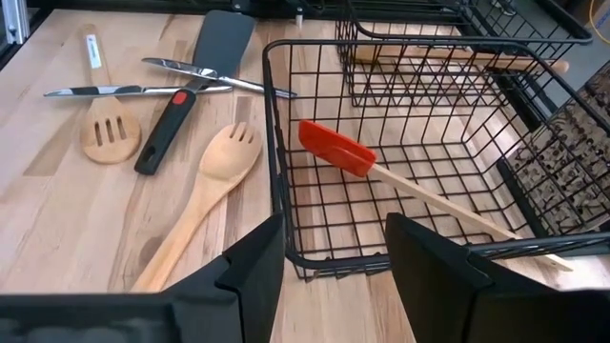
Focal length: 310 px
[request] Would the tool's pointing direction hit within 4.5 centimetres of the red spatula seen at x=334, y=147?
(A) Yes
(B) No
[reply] (A)
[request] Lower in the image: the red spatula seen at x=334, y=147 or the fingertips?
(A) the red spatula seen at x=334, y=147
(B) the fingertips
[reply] (B)
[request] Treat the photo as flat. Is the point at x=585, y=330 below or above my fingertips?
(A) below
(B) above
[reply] (A)
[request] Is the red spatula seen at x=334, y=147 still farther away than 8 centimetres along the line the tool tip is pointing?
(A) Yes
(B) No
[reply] (A)
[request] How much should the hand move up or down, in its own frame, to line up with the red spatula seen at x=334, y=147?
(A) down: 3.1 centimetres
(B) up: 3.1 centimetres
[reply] (A)
